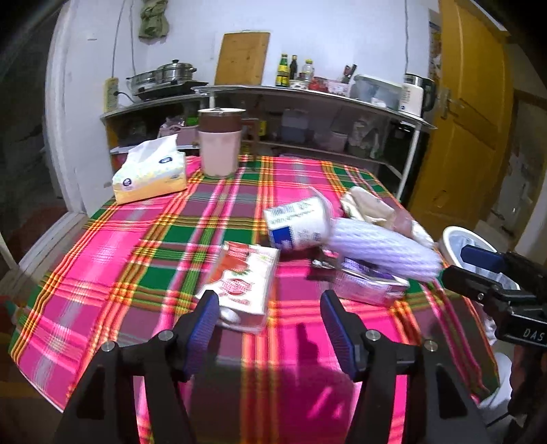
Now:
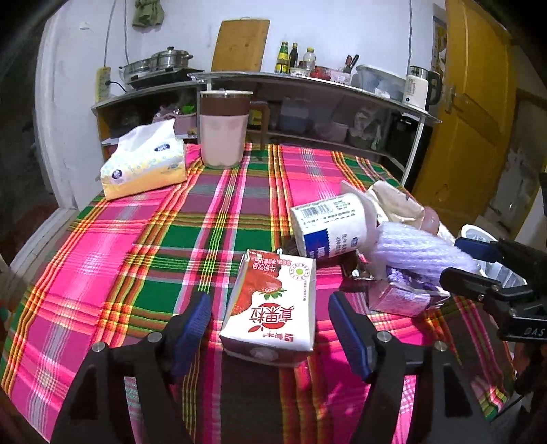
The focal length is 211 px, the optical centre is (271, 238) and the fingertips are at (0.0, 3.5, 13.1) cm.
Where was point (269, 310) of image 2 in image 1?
[235, 283]
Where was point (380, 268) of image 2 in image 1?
[339, 259]
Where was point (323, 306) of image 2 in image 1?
[288, 290]
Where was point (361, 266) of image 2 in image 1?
[323, 258]
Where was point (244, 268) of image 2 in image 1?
[222, 254]
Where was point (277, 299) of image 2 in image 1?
[243, 276]
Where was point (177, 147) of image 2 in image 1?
[178, 159]
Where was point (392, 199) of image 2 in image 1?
[366, 202]
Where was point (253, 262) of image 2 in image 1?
[229, 250]
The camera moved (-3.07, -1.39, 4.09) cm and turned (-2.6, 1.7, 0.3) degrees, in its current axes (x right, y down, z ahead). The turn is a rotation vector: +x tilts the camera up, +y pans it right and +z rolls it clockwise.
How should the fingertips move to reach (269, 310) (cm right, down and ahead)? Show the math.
Match in image 1: (235, 283)
Lens distortion: small
With the camera's turn undone = (235, 283) rotated by (2.6, -1.7, -0.3) degrees = (229, 273)
Disparity in x = 229 - 269 = -40 px
Pixels from centre = 229 - 271 = -42 px
Depth = (focal length · move right - pixels from centre · move ahead) / disparity = (211 · (-3.07) - (-42) · 4.09) / (-40) = (-647.77 - (-171.78)) / (-40) = -475.99 / (-40) = 11.9 cm
Right of the camera = (x - centre x) · depth / focal length = (269 - 271) · 11.9 / 211 = -0.1 cm
Down from the camera = (y - centre y) · depth / focal length = (310 - 238) · 11.9 / 211 = 4.1 cm
Offset = (right, down, depth) - fingertips = (-0.1, 4.1, 11.9) - (0.0, 3.5, 13.1) = (-0.1, 0.6, -1.2) cm
Would closing now pinch that exact spot? yes
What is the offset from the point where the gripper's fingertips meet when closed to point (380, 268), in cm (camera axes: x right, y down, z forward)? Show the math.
Match in image 1: (339, 259)
Lens distortion: too large to triangulate
Estimated depth ≈ 14.9 cm
Right of the camera ≈ 8.6 cm
Down from the camera ≈ 2.4 cm
Offset = (right, down, depth) - fingertips = (8.6, 2.4, 14.9) - (0.0, 3.5, 13.1) = (8.6, -1.1, 1.8) cm
Would closing now pinch that exact spot? no
